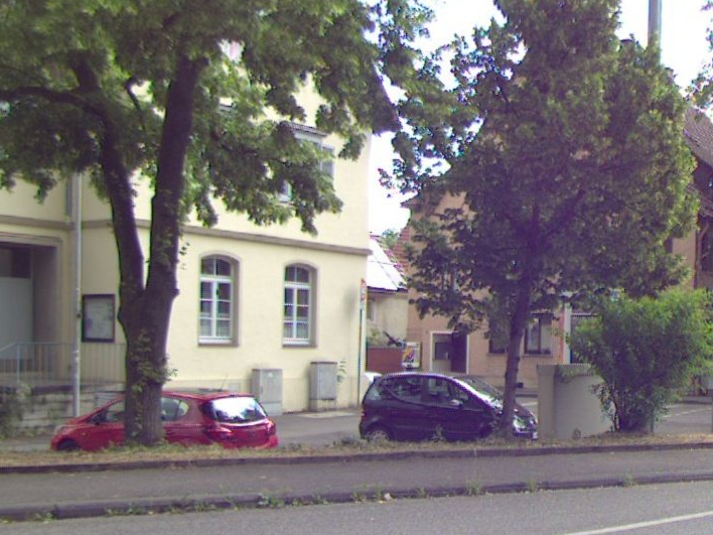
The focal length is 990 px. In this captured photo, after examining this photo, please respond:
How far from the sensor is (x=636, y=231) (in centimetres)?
1335

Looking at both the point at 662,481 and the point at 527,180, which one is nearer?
the point at 662,481

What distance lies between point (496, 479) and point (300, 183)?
7.58 m

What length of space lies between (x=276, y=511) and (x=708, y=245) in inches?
1254

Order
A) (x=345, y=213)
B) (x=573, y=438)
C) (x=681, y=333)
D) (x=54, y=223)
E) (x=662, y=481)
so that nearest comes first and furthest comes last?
(x=662, y=481), (x=573, y=438), (x=681, y=333), (x=54, y=223), (x=345, y=213)

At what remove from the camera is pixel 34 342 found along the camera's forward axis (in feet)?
85.2

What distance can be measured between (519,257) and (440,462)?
3880mm

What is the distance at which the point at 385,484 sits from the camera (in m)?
10.0

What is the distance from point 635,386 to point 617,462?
12.2 ft

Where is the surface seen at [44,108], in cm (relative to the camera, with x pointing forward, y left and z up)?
(1464, 414, 203)

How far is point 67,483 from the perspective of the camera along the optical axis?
9.45m

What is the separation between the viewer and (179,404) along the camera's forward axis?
1568 centimetres

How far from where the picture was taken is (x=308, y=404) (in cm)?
2696

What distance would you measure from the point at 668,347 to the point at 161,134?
8158 mm

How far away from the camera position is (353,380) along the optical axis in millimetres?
29240

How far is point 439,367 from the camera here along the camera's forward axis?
4251 centimetres

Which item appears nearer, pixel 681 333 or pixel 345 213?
pixel 681 333

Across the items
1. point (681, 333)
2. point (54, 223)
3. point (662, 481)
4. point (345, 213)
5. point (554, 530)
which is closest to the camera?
point (554, 530)

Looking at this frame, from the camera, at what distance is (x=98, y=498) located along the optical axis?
8978 mm

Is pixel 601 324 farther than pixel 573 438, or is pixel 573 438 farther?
pixel 601 324

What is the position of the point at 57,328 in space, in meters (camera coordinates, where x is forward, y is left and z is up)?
(25.76, 7.16, -1.51)

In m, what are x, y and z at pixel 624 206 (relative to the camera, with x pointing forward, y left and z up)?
(13.64, -3.77, 0.85)

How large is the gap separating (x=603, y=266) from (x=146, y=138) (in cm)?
704
